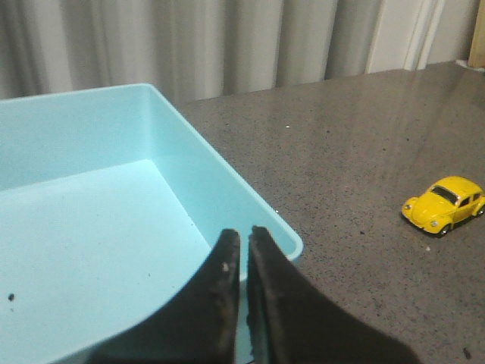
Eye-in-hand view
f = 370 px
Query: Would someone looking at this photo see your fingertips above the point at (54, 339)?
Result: Yes.
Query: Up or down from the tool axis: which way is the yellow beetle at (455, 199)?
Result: Down.
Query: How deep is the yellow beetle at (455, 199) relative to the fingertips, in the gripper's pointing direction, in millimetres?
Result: About 258mm.
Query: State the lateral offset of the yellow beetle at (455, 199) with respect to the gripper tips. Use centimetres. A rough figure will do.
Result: 23cm right.
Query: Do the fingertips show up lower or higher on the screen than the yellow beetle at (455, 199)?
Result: Lower.
